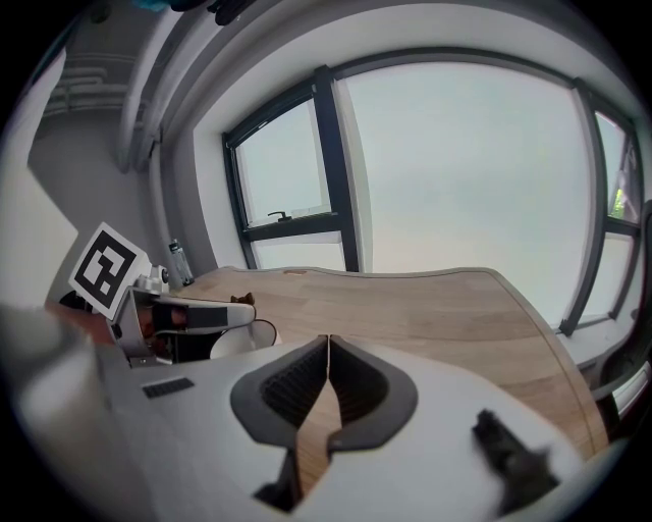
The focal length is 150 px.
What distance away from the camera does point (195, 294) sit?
1.762ft

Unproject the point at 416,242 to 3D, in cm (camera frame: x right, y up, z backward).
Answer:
(46.2, 9.3, -74.2)

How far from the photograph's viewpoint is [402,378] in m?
0.055

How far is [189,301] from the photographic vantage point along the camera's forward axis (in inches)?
4.30

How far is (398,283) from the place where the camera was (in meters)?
0.379

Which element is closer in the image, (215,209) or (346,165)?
(346,165)

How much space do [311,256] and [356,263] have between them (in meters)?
0.343

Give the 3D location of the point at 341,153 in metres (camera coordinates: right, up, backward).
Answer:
(0.065, 0.509, -0.651)

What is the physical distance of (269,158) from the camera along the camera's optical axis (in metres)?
0.918

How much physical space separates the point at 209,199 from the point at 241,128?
589 millimetres

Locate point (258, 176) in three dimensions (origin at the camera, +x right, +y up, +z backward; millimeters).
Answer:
(-521, 618, -1010)

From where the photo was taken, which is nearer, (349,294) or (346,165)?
(349,294)

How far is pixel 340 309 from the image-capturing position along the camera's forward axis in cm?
32.3

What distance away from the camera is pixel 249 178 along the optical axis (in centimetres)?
105.1

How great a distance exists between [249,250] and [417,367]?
1381mm

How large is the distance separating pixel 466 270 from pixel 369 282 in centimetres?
29.9

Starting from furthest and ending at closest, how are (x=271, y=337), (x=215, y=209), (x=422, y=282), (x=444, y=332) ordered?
(x=215, y=209) > (x=422, y=282) > (x=444, y=332) > (x=271, y=337)

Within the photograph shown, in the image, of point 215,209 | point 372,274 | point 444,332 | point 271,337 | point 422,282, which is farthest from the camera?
point 215,209

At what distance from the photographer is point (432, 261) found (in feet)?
2.409

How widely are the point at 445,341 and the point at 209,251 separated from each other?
4.421 ft

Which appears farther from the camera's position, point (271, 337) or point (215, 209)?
point (215, 209)

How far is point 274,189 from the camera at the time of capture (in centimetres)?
99.1

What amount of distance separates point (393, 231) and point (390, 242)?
58mm
